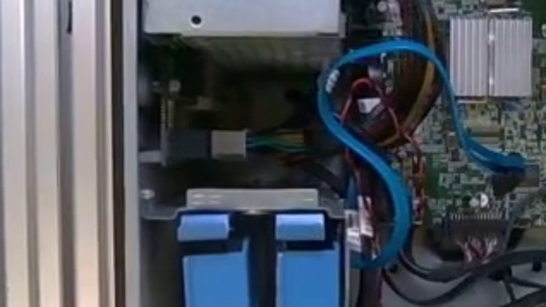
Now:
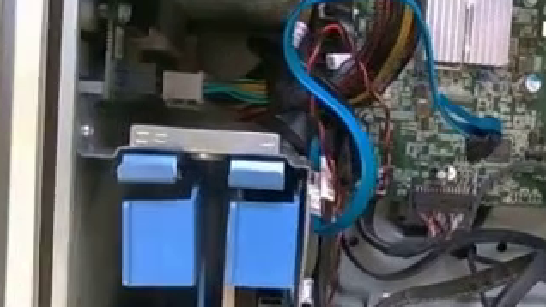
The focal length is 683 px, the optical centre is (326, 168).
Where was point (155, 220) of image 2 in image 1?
[212, 272]
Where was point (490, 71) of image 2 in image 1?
[514, 101]
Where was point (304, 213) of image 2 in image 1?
[344, 257]
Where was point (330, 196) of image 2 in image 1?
[369, 232]
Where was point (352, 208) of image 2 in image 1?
[390, 245]
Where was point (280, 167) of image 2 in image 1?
[320, 218]
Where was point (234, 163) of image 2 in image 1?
[279, 218]
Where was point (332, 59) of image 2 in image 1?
[363, 104]
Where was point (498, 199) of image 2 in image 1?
[531, 222]
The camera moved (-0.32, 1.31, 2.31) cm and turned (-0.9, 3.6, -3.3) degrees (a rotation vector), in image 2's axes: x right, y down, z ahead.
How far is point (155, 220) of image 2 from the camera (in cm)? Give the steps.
Same point in image 1: (212, 272)
Lens distortion: small
Corrected for the turn = (212, 272) rotated by (0.9, -3.6, 3.3) degrees = (162, 254)
Disparity in y = 254 - 220 = 34 px
Pixels from centre = 254 - 168 = 86 px
Depth = (focal length × move down - pixels from centre × move ahead) / disparity = (683 × 1.31 - 86 × 2.31) / 34 = (894.73 - 198.66) / 34 = 696.07 / 34 = 20.5 cm
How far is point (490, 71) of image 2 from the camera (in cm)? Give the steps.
Same point in image 1: (514, 101)
Lens distortion: small
Corrected for the turn = (514, 101) rotated by (0.9, -3.6, 3.3) degrees = (473, 101)
Disparity in y = 101 - 71 = 30 px
Pixels from centre = 101 - 168 = -67 px
Depth = (focal length × move down - pixels from centre × move ahead) / disparity = (683 × 1.31 - (-67) × 2.31) / 30 = (894.73 - (-154.77)) / 30 = 1049.5 / 30 = 35.0 cm
